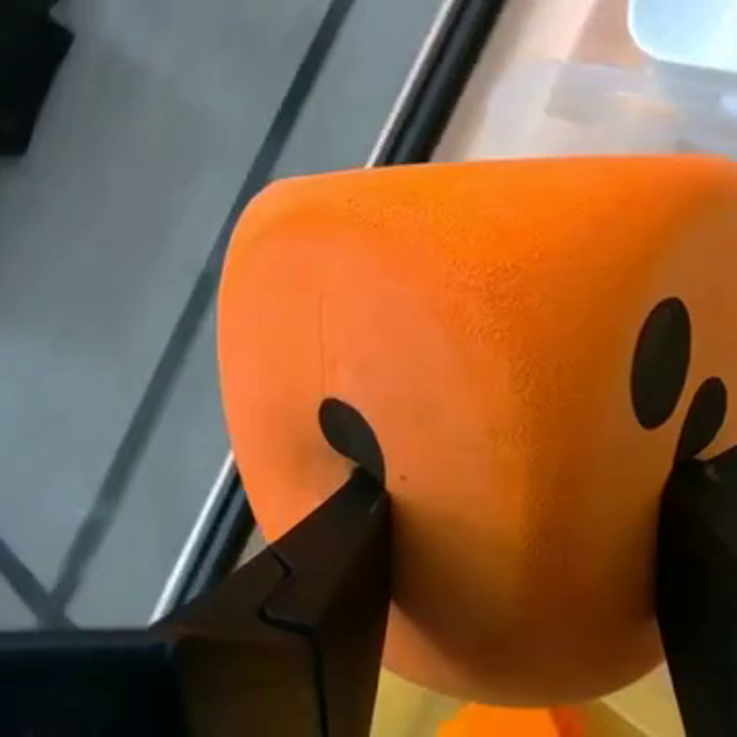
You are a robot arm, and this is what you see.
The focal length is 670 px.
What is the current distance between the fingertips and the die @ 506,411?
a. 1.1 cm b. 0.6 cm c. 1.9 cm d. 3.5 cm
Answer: d
